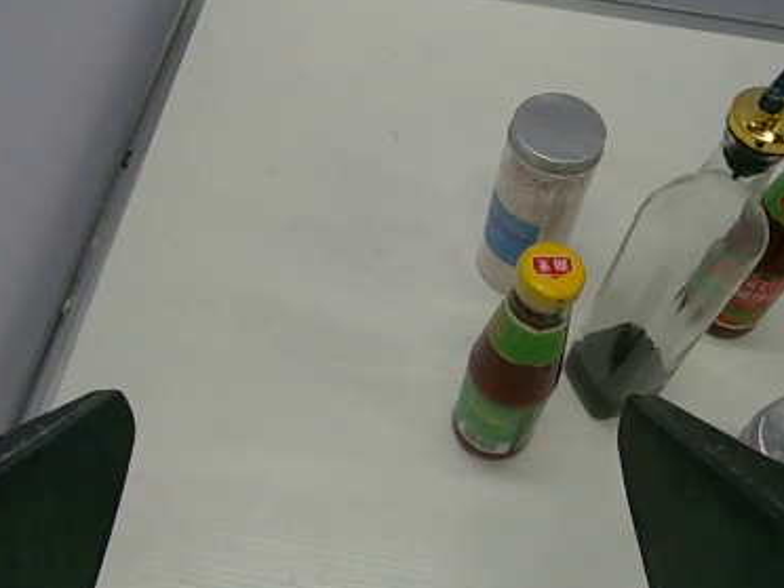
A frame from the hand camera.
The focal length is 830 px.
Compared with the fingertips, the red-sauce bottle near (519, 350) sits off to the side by 6.2 centimeters right.
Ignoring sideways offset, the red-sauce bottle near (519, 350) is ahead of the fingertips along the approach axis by 16.9 centimeters.
